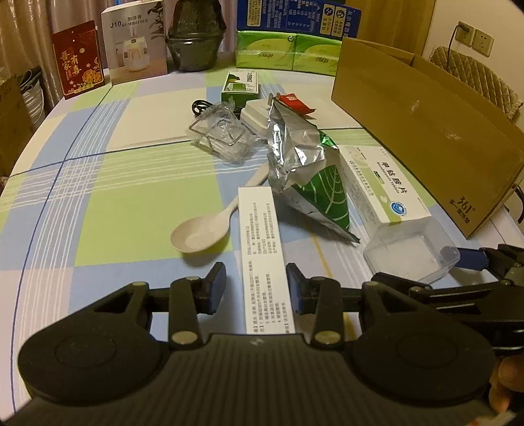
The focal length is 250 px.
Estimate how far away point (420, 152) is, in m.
0.26
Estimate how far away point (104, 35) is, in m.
0.33
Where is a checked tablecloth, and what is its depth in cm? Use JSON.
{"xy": [98, 203], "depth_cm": 21.8}
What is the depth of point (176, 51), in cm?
41.1
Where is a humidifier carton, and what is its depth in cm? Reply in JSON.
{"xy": [138, 43], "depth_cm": 37.5}
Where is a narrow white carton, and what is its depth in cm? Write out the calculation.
Location: (262, 249)
Edges: (241, 262), (283, 258)
Apparent size = √((283 − 241)² + (262 − 258)²) = 42 px
True size ≈ 2.6 cm
Distance = focal length × true size ÷ apparent size = 250 × 2.6 ÷ 42 = 15.5 cm
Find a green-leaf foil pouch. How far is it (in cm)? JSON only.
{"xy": [314, 183], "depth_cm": 19.4}
